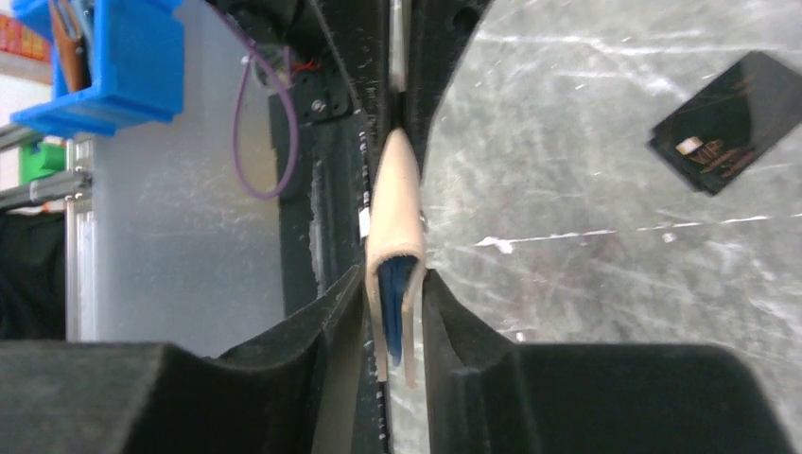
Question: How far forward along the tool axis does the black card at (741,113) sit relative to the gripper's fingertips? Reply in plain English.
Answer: Still 17.2 cm.

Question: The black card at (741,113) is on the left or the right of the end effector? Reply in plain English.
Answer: Right for the black card at (741,113).

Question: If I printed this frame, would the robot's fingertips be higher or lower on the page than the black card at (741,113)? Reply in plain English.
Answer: In the frame, the robot's fingertips appear lower than the black card at (741,113).

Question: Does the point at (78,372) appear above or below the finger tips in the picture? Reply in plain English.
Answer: The point at (78,372) appears below the finger tips in the picture.

